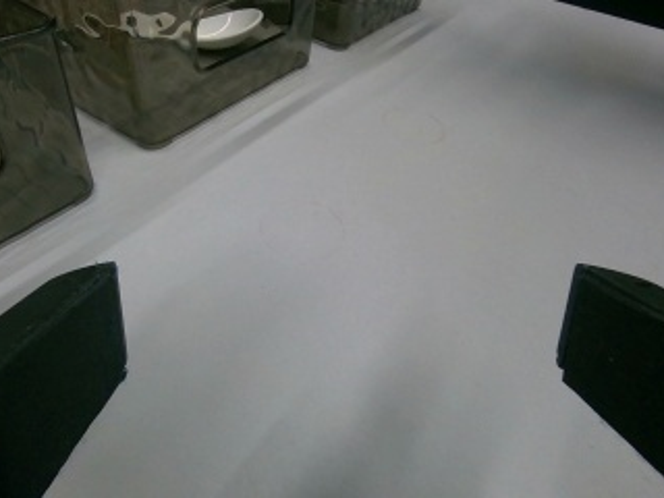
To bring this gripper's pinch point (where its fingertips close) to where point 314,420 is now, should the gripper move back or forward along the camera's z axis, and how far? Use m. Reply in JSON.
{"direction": "forward", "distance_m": 0.037}

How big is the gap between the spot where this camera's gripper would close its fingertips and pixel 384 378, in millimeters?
68

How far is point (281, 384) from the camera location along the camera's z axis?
15.8cm

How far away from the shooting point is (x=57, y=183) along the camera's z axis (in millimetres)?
183

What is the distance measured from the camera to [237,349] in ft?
0.537

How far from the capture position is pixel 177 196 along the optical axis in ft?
0.693

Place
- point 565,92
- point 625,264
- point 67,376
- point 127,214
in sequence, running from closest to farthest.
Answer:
1. point 67,376
2. point 127,214
3. point 625,264
4. point 565,92

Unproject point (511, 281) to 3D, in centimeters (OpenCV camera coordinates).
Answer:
(8.1, 1.5, 20.9)

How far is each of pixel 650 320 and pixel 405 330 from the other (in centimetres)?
11.2

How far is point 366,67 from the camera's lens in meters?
0.330

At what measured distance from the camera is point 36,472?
5.8 centimetres

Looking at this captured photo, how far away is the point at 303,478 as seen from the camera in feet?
0.455

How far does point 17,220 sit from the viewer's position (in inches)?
6.89

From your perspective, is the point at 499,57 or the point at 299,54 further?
the point at 499,57

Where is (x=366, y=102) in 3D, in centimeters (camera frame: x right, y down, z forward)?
(2.2, -9.5, 29.5)

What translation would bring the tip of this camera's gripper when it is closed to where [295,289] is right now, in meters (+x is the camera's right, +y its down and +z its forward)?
(-0.017, 0.009, 0.072)

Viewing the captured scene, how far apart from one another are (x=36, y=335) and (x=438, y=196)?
0.211 metres

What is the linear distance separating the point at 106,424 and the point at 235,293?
65 millimetres

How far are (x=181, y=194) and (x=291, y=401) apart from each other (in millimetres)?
115

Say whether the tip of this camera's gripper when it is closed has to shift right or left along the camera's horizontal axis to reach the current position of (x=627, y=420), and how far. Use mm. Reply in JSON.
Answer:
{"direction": "right", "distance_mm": 48}

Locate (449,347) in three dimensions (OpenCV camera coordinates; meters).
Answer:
(0.046, 0.039, 0.180)

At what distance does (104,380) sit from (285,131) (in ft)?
0.679

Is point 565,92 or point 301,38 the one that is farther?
point 565,92

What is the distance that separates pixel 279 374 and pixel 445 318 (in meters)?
0.074

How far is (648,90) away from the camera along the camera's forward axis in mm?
372

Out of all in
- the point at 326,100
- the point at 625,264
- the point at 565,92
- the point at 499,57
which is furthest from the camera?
the point at 499,57

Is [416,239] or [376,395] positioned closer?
[376,395]
